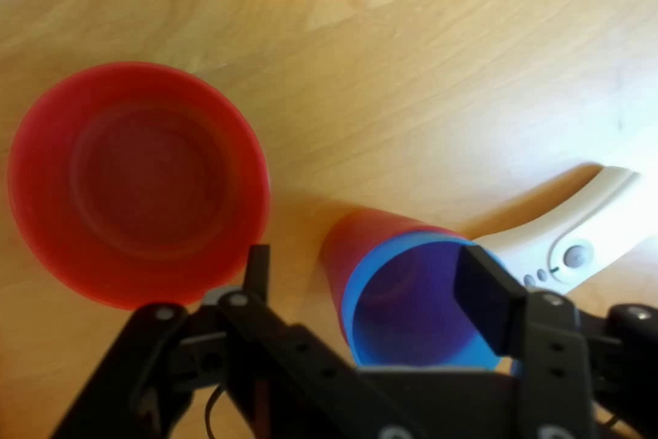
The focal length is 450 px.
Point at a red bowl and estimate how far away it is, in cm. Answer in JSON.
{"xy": [142, 177], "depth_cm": 25.6}
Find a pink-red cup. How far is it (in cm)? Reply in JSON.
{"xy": [346, 250], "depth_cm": 23.0}
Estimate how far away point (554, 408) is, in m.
0.074
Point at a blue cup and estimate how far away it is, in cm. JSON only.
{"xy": [416, 305], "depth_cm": 26.1}
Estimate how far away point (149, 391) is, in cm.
8.8
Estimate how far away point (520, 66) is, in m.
0.272
